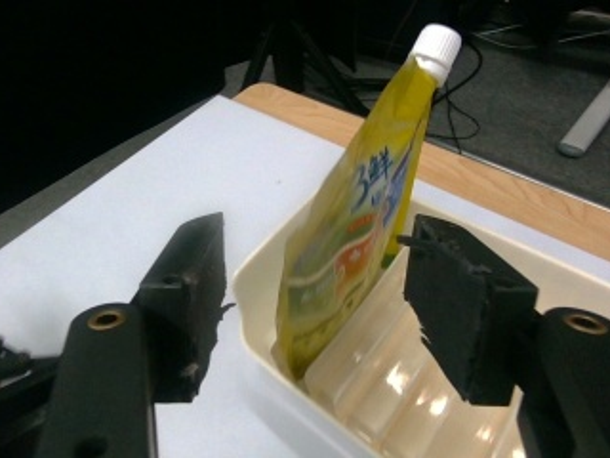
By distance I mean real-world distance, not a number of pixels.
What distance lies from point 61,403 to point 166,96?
1227 mm

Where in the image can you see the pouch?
(359, 216)

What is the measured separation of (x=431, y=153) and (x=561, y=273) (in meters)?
0.259

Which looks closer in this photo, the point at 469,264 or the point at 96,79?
the point at 469,264

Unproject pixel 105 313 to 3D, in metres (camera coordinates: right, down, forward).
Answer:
(-0.034, 0.014, 0.067)

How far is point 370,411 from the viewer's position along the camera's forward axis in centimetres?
29.3

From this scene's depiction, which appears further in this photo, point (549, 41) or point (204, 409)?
point (549, 41)

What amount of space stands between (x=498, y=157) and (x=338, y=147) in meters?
1.203

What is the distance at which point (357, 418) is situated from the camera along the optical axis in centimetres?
29.0

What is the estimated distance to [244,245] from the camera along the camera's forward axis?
0.403 metres

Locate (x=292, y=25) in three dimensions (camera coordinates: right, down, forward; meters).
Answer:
(-0.043, -0.679, 1.381)

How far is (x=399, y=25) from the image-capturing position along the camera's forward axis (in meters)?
1.809

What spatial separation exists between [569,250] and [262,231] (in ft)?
0.902

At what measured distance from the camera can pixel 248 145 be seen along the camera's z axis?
1.636 feet

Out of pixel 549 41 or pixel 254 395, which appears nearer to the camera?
pixel 254 395

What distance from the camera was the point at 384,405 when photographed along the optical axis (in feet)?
0.966

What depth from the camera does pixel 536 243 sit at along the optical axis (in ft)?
1.251

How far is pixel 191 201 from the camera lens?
446 millimetres
